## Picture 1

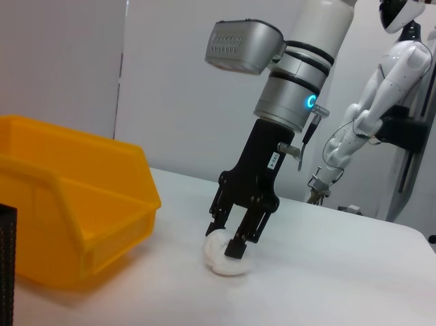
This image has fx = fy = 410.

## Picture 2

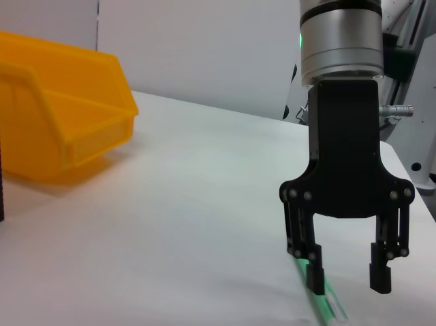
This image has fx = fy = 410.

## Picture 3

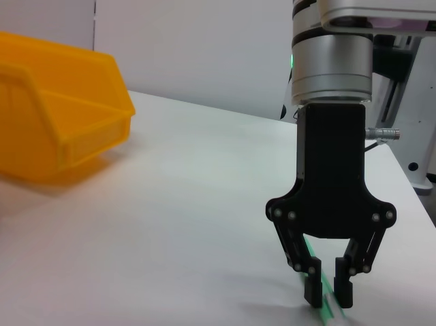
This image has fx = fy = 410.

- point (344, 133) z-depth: 27 cm
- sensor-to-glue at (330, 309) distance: 30 cm
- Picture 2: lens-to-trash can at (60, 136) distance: 38 cm
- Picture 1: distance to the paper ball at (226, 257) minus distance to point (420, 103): -140 cm
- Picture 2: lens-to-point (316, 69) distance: 26 cm
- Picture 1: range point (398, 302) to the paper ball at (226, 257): 20 cm
